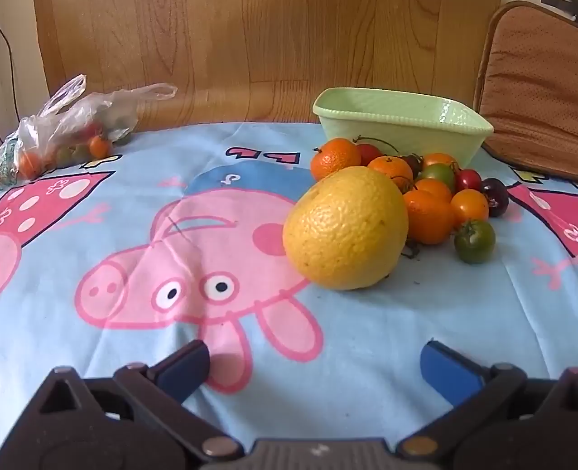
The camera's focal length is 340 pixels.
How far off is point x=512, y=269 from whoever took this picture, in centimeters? Approx. 17.7 cm.
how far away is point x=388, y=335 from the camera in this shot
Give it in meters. Approx. 0.149 m.
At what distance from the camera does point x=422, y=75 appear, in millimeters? Approx. 411 mm.
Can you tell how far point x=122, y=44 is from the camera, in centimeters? Approx. 42.7 cm.
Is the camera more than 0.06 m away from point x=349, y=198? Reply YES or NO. YES.
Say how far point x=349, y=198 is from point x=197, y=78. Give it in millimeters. Approx. 419 mm.
